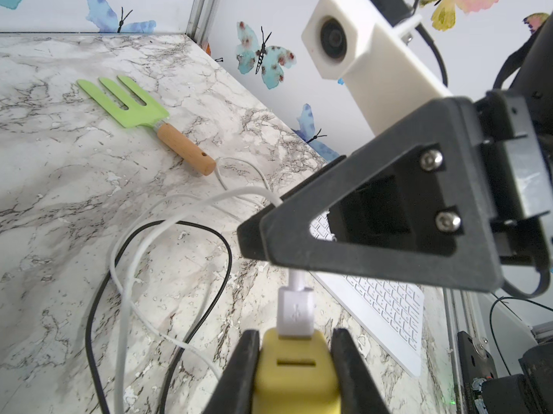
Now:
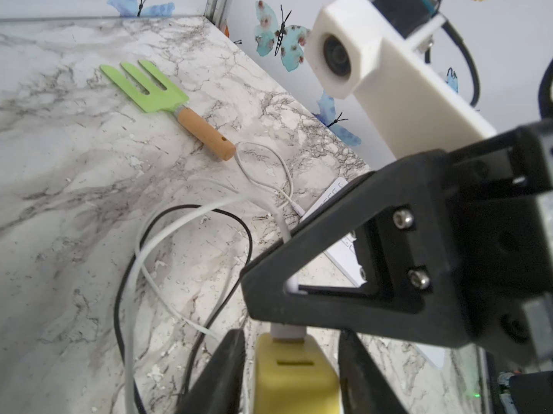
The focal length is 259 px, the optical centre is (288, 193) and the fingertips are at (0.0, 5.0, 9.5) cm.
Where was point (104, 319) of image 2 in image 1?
[74, 340]
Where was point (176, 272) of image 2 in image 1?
[152, 289]
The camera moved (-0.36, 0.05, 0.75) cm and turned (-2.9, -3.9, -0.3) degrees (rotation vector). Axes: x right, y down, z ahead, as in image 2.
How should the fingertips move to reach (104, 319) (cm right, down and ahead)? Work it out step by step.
Match in image 1: (74, 340)
Lens distortion: small
With the camera's turn undone = (74, 340) rotated by (2.9, 3.9, 0.3) degrees = (106, 315)
Shift in y = 315 - 319 = -4 px, too small to triangulate
Depth ≈ 19.1 cm
Right of the camera ≈ -13.7 cm
Down from the camera ≈ 8.7 cm
From the fingertips = (right, down, depth) - fingertips = (-13.7, 8.7, 19.1) - (0.0, 5.0, 9.5) = (-13.7, 3.7, 9.6) cm
Would the fingertips close on that exact spot? no
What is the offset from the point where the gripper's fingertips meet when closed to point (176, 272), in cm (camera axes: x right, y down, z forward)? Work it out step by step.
Match in image 1: (152, 289)
Lens distortion: small
With the camera's turn undone = (152, 289) rotated by (2.9, 3.9, 0.3) degrees = (175, 271)
Shift in x = 175 - 176 = -1 px, too small to triangulate
Depth ≈ 23.4 cm
Right of the camera ≈ -10.2 cm
Down from the camera ≈ 6.7 cm
From the fingertips = (right, down, depth) - fingertips = (-10.2, 6.7, 23.4) - (0.0, 5.0, 9.5) = (-10.2, 1.7, 13.9) cm
Would the fingertips close on that exact spot? no
